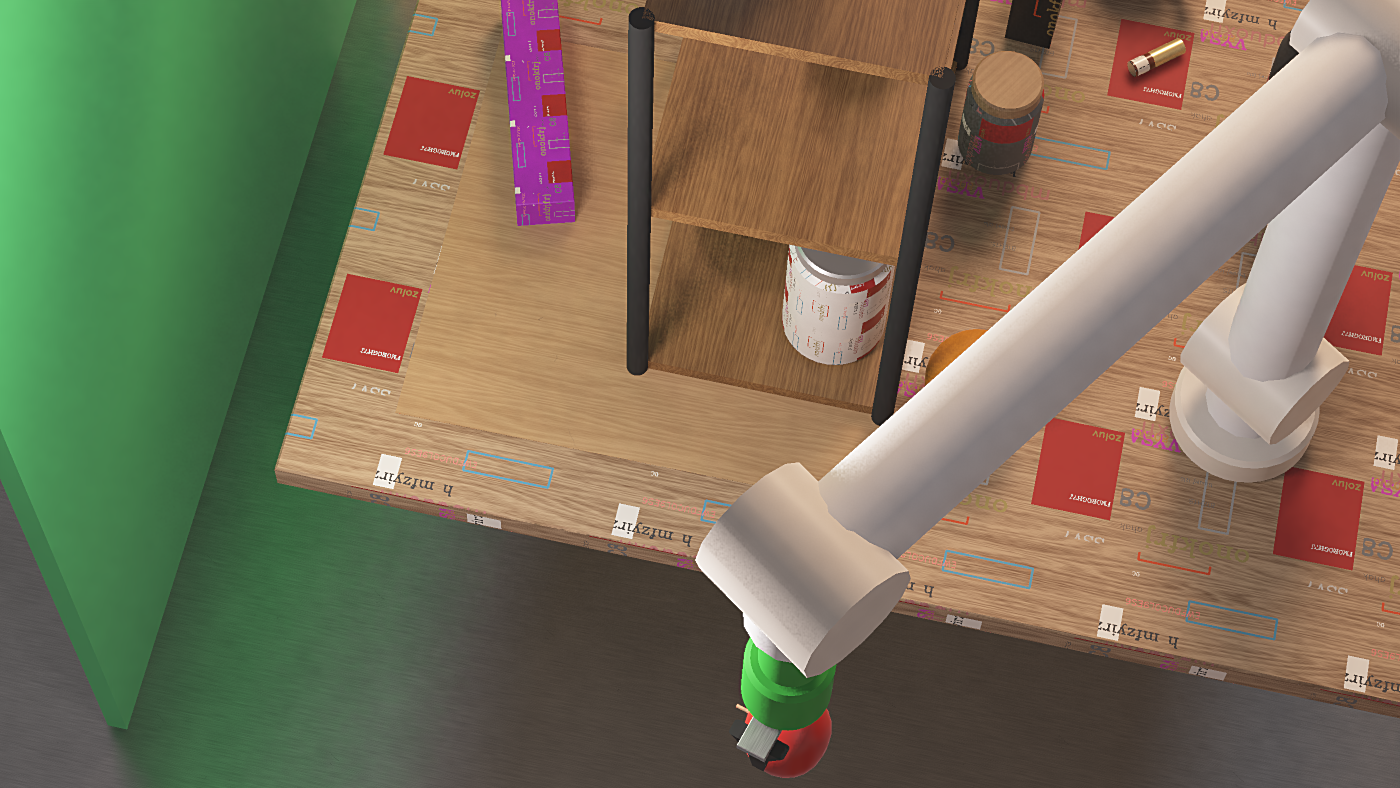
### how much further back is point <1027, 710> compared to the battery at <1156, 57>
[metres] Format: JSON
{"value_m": 0.53}

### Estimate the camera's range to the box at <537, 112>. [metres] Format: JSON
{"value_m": 2.57}

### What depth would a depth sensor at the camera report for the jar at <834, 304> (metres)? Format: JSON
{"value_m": 2.40}

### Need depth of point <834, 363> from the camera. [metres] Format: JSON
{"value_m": 2.49}

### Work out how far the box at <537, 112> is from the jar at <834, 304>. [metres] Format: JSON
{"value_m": 0.33}

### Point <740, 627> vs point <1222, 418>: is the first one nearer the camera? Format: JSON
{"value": false}

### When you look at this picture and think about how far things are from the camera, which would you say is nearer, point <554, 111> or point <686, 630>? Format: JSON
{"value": "point <554, 111>"}

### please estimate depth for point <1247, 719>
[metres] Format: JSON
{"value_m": 3.16}

